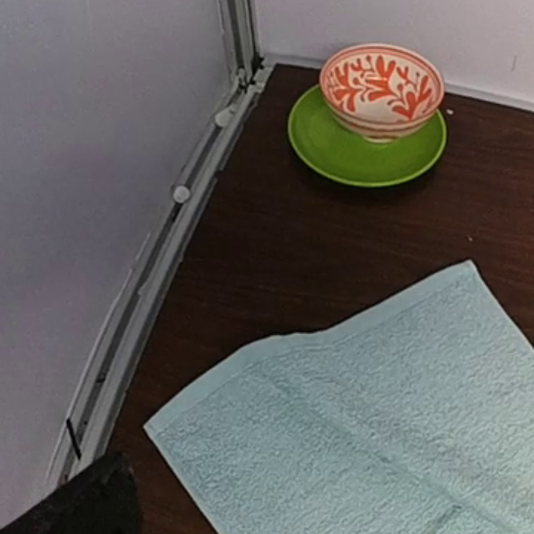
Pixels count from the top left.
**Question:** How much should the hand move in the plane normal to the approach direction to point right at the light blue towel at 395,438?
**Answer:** Right 33 millimetres / down 168 millimetres

